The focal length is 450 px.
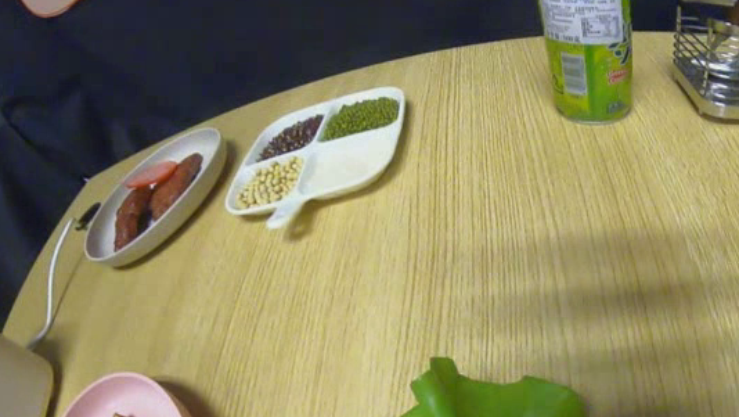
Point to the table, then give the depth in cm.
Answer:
(678, 265), 20.3 cm

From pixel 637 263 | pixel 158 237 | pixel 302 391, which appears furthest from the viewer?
pixel 158 237

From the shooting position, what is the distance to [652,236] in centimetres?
22.3

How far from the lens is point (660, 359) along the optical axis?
168 mm

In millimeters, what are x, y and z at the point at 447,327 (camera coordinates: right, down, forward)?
(41, 73, 233)

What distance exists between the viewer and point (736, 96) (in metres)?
0.251

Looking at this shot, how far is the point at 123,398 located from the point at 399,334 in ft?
0.709

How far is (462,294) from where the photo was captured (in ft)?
0.805

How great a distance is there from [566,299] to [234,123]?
0.529 m

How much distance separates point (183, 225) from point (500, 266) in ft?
1.101

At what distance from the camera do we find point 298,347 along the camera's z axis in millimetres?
265

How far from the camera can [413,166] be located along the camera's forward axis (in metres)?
0.357

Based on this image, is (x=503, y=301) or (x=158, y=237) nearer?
(x=503, y=301)

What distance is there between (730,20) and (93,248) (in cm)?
64.8

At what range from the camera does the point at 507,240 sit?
26.2cm

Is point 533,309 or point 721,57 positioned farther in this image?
point 721,57

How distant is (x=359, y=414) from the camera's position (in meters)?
0.213

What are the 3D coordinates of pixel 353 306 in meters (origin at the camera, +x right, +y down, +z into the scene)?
(-0.011, 0.068, 0.271)
